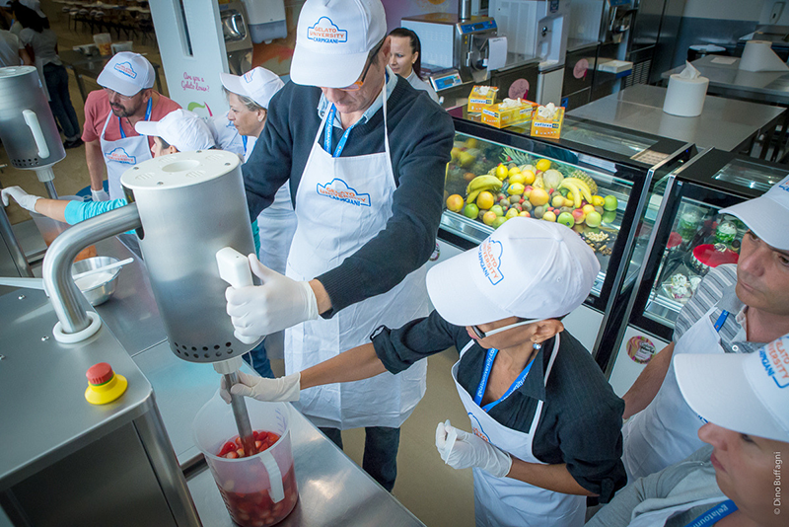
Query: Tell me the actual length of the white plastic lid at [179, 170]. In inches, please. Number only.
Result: 7.0
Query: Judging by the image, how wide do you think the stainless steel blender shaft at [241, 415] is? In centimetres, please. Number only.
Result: 3.1
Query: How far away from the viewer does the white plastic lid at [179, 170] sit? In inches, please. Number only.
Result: 34.6
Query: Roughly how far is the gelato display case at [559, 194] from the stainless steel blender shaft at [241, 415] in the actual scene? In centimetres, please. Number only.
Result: 180.6
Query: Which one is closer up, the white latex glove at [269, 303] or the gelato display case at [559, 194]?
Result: white latex glove
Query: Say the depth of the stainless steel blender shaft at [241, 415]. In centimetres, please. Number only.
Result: 113.8
